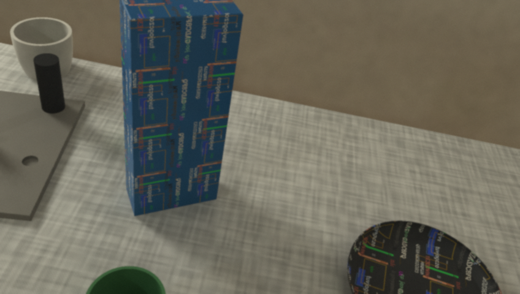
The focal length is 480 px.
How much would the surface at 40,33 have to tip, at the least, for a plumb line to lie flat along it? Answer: approximately 4°
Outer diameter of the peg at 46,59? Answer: approximately 1 inch
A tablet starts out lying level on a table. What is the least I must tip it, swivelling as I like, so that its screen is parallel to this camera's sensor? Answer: approximately 49°
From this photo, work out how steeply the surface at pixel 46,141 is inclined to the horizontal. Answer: approximately 0°
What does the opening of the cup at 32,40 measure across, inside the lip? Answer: approximately 3 inches
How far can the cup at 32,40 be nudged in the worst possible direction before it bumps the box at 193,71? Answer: approximately 9 inches
